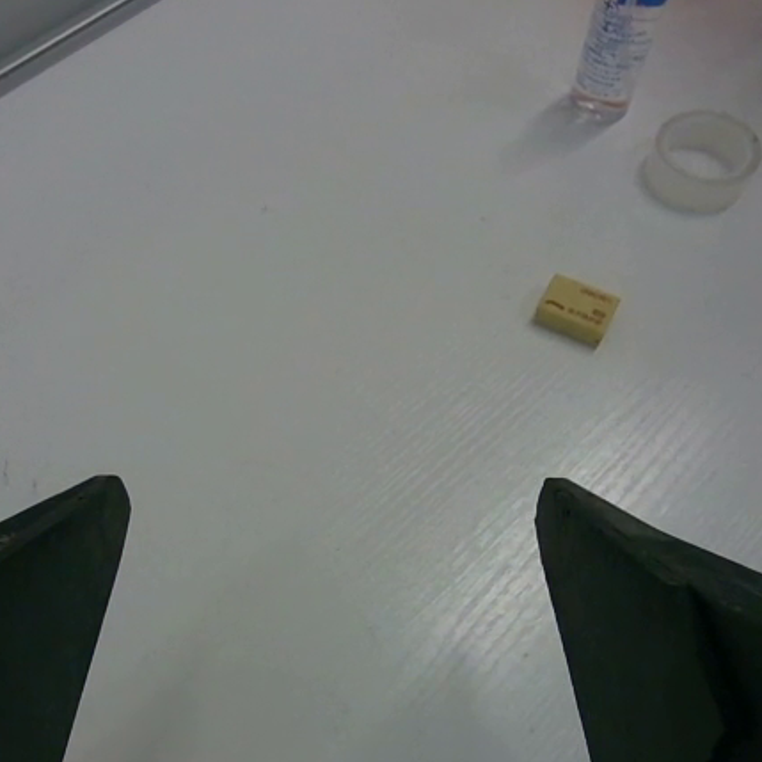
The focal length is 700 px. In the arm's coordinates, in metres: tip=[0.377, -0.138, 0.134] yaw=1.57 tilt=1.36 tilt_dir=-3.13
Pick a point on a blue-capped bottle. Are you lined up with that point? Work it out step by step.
Blue-capped bottle: at (627, 7)
Spot straight below the gripper: (369, 617)
Error right in the image: about 0.129 m
Error up in the image: about 0.258 m
Image right, in the arm's axes = (cos(yaw), sin(yaw)) = (cos(1.57), sin(1.57)) = (0.001, 1.000)
Image up, in the arm's axes = (-sin(yaw), cos(yaw)) = (-1.000, 0.001)
Move = error right * image right + error up * image up = 0.129 * (0.001, 1.000) + 0.258 * (-1.000, 0.001) = (-0.258, 0.129) m
Target = tip + move = (0.377, -0.138) + (-0.258, 0.129) = (0.119, -0.009) m
Distance to move = sqrt((-0.258)^2 + 0.129^2) = 0.288 m
Lined up (within 0.02 m)? 0.288 >= 0.02, so no
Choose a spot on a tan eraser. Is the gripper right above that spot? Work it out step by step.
Tan eraser: at (576, 309)
Spot straight below the gripper: (369, 617)
Error right in the image: about 0.096 m
Error up in the image: about 0.129 m
Image right, in the arm's axes = (cos(yaw), sin(yaw)) = (cos(1.57), sin(1.57)) = (0.001, 1.000)
Image up, in the arm's axes = (-sin(yaw), cos(yaw)) = (-1.000, 0.001)
Move = error right * image right + error up * image up = 0.096 * (0.001, 1.000) + 0.129 * (-1.000, 0.001) = (-0.129, 0.096) m
Target = tip + move = (0.377, -0.138) + (-0.129, 0.096) = (0.248, -0.042) m
Distance to move = sqrt((-0.129)^2 + 0.096^2) = 0.161 m
Lined up (within 0.02 m)? 0.161 >= 0.02, so no
